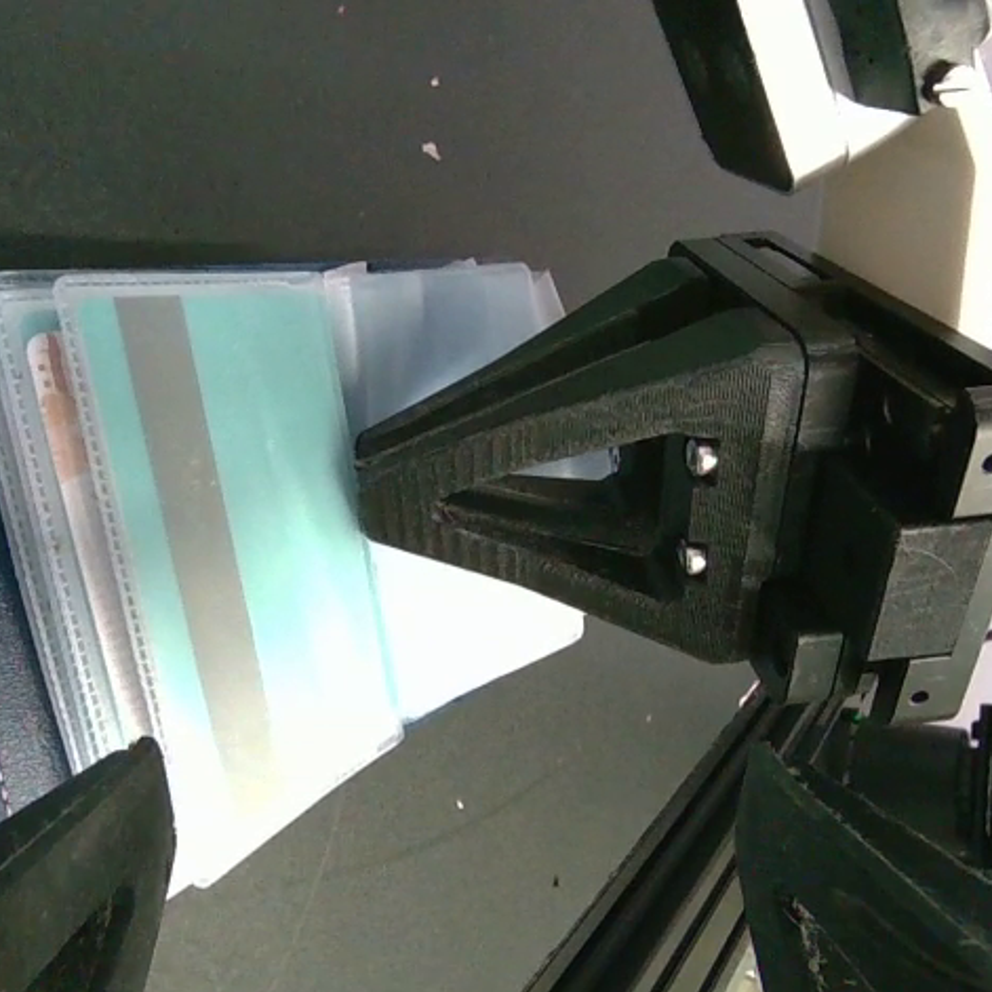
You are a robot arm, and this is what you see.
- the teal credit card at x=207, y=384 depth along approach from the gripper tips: 2.3 in
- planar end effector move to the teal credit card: 1.6 in to the left / 1.3 in up
